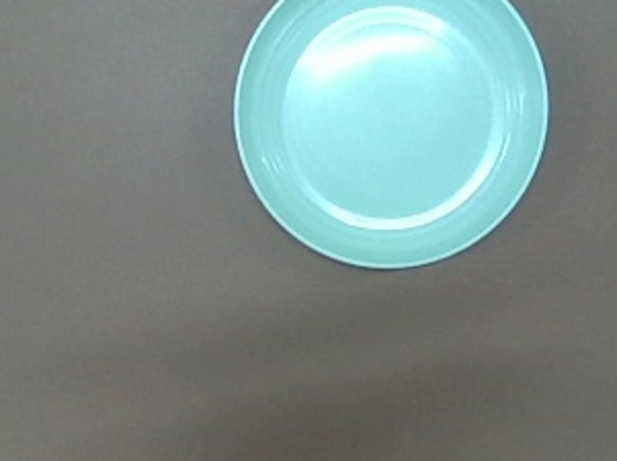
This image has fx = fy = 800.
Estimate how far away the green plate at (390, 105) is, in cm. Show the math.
True size ≈ 19.6 cm
Edges: (236, 109), (546, 109)
Size in pixels = 546 − 236 = 310 px
Depth = focal length × true size ÷ size in pixels = 800 × 19.6 ÷ 310 = 50.6 cm
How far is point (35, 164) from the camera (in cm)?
53.6
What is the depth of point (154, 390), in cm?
55.9
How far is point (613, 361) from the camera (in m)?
0.548
